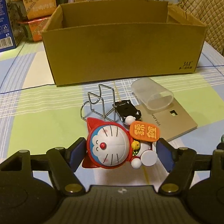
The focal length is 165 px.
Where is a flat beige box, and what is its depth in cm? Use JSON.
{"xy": [172, 121], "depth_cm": 26.6}
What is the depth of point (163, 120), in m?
0.27
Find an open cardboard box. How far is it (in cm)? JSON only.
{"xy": [123, 53], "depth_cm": 30.9}
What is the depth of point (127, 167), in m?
0.22
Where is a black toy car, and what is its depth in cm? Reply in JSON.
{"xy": [128, 109], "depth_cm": 27.2}
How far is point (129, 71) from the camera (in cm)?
34.4
